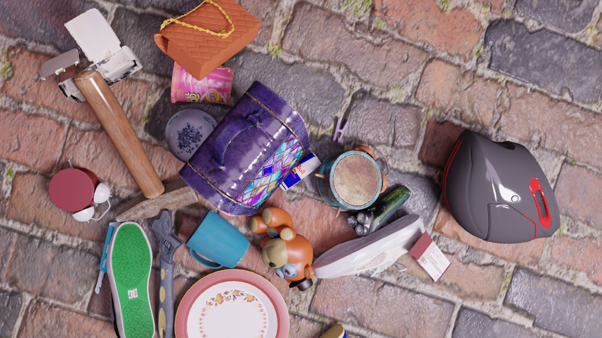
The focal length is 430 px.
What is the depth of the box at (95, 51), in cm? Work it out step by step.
Endpoints: (41, 78), (107, 23)
Real size ≈ 15.1 cm
Size in pixels = √((107 - 41)² + (78 - 23)²) = 86 px
Distance from the camera = focal length × real size / size in pixels = 430 × 15.1 / 86 = 75.5 cm
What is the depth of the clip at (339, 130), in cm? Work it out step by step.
Endpoints: (340, 117), (333, 140)
Real size ≈ 5.0 cm
Size in pixels = √((340 - 333)² + (140 - 117)²) = 24 px
Distance from the camera = focal length × real size / size in pixels = 430 × 5.0 / 24 = 89.6 cm
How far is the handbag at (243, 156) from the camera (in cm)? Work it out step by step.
Endpoints: (290, 105), (209, 202)
Real size ≈ 22.4 cm
Size in pixels = √((290 - 209)² + (202 - 105)²) = 126 px
Distance from the camera = focal length × real size / size in pixels = 430 × 22.4 / 126 = 76.4 cm
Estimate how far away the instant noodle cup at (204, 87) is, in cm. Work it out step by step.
Endpoints: (171, 82), (231, 87)
Real size ≈ 11.6 cm
Size in pixels = √((231 - 171)² + (87 - 82)²) = 60 px
Distance from the camera = focal length × real size / size in pixels = 430 × 11.6 / 60 = 83.1 cm
